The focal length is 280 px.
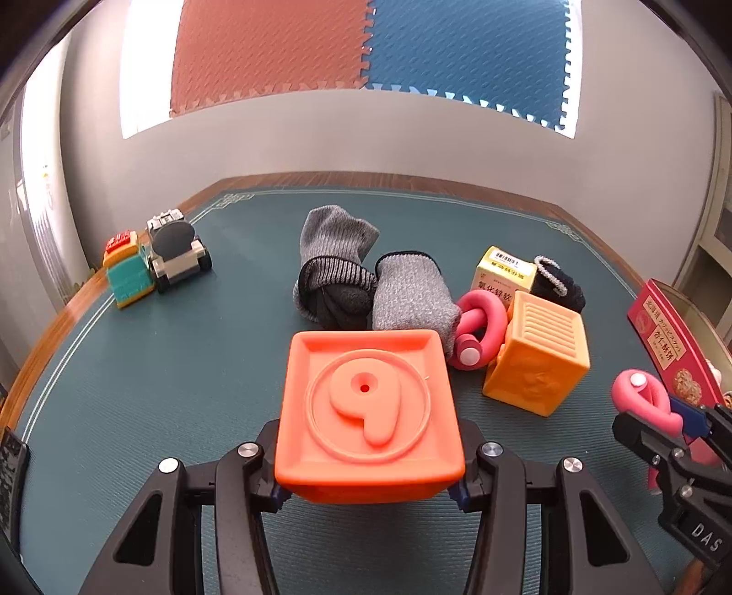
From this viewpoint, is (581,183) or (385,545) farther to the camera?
(581,183)

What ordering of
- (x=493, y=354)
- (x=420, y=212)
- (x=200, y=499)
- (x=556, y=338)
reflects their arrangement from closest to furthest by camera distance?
(x=200, y=499)
(x=556, y=338)
(x=493, y=354)
(x=420, y=212)

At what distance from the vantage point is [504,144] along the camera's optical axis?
573 mm

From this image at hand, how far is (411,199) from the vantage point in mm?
469

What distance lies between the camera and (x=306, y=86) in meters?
0.509

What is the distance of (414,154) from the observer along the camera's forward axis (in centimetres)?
61.6

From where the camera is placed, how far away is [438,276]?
19.5 centimetres

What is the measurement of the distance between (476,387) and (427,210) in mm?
341

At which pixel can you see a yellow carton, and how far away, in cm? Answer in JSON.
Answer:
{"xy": [503, 274], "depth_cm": 18.9}

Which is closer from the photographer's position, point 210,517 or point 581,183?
point 210,517

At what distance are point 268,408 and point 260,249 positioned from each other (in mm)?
212

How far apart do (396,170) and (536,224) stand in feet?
1.229

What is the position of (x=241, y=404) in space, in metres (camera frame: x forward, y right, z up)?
(0.157, -0.080, -0.051)

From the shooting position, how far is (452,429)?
7.6 cm

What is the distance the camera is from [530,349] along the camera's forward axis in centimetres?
13.6

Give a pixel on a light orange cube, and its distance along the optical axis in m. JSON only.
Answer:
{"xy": [535, 352], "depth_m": 0.135}

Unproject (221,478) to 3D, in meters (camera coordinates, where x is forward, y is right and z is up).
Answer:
(0.062, -0.042, -0.044)

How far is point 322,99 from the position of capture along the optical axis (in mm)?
526

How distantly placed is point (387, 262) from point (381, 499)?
0.158 m
